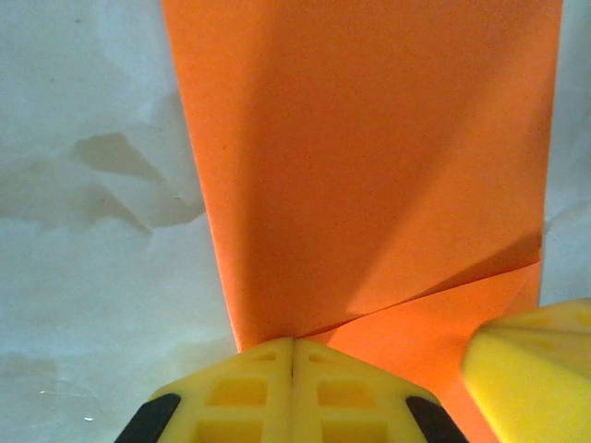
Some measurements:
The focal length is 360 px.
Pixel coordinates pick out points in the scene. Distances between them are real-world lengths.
The estimated distance from the point at (60, 391) to the point at (235, 72) is 7.6 centimetres.
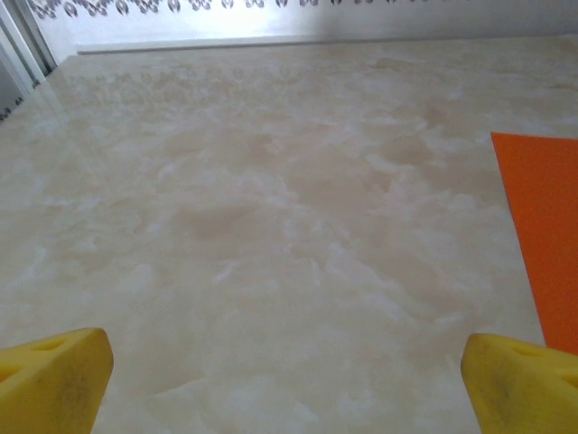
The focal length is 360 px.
The estimated distance from the point at (377, 202) to the point at (415, 332) is 8.9 centimetres.
